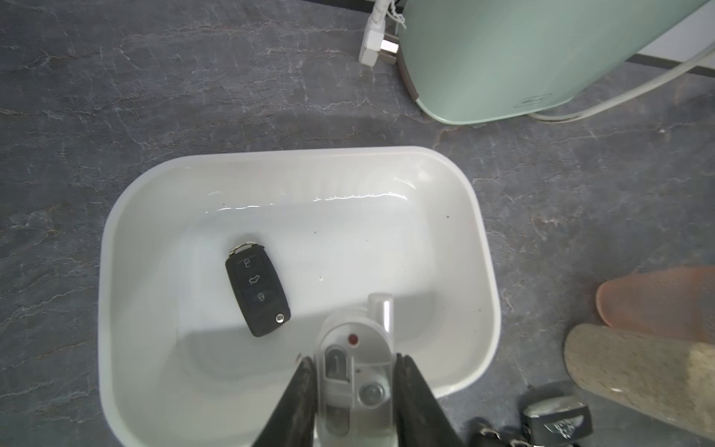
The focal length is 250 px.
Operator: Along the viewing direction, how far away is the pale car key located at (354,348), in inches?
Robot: 3.4 inches.
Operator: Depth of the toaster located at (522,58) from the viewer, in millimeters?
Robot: 193 millimeters.
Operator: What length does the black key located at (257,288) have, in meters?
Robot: 0.068 meters.
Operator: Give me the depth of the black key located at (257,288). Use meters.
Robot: 0.195 meters.
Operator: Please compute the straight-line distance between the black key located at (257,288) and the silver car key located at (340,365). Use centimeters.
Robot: 13.0 centimeters.
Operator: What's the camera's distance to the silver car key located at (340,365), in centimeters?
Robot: 8.6 centimeters.
